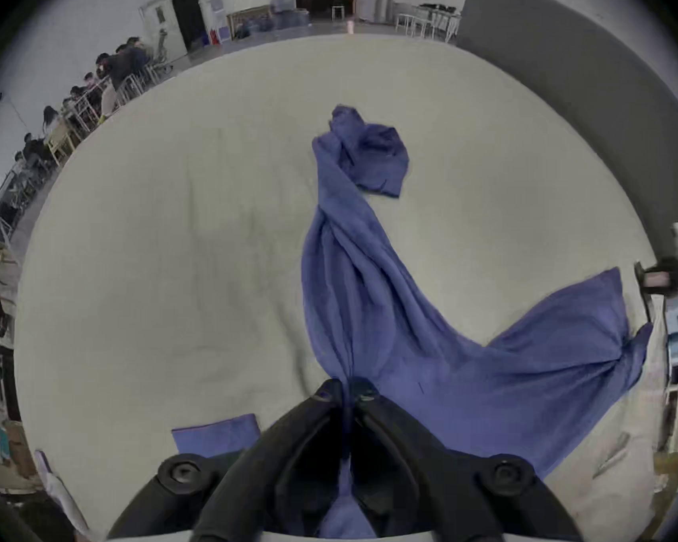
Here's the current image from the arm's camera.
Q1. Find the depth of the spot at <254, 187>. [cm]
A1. Approximately 22.9 centimetres.

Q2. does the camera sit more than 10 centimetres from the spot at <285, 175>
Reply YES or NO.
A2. YES.

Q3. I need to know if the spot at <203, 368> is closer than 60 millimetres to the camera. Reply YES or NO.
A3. NO.

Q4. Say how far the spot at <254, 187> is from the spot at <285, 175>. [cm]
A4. ~3.6 centimetres

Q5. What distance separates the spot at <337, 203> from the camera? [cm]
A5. Looks like 20.0 centimetres.

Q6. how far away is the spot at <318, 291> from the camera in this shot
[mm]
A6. Roughly 182 millimetres from the viewpoint.

